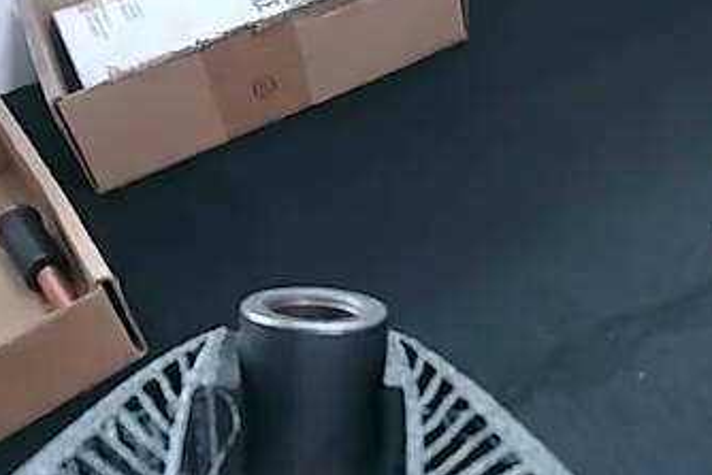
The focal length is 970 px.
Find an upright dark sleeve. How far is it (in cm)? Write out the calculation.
Pixel: (308, 446)
Opposite edges: (244, 441), (384, 441)
Span in pixels = 384 - 244 = 140 px
Real span ≈ 1.9 cm
Depth = focal length · real span / span in pixels = 970 · 1.9 / 140 = 13.2 cm
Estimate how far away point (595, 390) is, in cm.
30.4
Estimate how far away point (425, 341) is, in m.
0.33
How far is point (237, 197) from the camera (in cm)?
41.6
